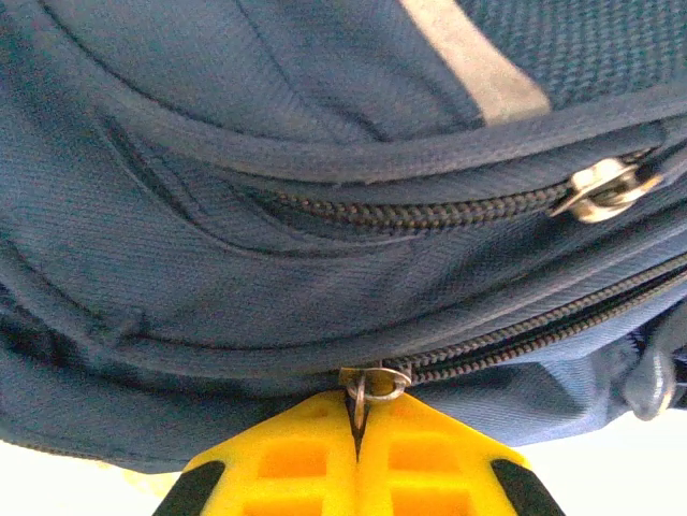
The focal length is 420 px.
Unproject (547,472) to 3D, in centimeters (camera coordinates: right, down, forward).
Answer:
(10.3, 10.6, 20.7)

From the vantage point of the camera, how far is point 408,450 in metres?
0.070

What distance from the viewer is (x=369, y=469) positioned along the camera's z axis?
0.061 meters

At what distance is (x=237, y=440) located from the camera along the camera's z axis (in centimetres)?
7.0

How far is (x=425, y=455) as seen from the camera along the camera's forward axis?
70mm

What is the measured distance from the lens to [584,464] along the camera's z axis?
210 mm

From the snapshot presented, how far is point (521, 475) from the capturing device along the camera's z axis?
2.29 inches

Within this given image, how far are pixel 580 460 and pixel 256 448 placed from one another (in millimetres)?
209

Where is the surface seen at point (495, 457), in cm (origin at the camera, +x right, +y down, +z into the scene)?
(2.3, 3.0, 6.3)

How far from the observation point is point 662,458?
21.7 centimetres

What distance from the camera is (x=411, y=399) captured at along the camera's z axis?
0.086 m

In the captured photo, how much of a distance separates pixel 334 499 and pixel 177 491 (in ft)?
0.070

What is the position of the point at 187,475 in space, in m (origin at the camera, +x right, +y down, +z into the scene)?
(-0.022, 0.031, 0.060)

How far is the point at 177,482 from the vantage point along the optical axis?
5.9cm
